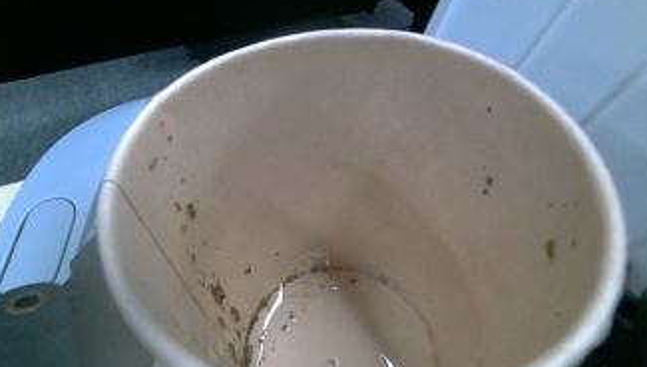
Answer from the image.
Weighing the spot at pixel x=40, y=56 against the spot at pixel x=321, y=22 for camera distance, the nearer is the spot at pixel x=40, y=56.
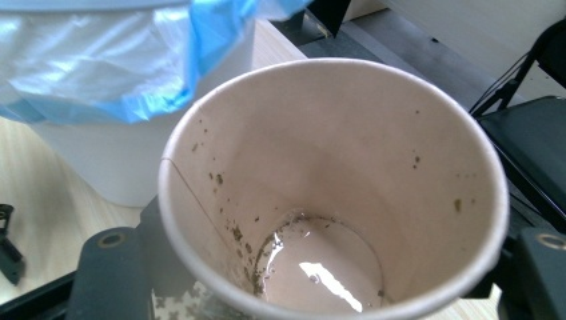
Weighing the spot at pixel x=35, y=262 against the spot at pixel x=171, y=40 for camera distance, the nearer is the spot at pixel x=171, y=40.
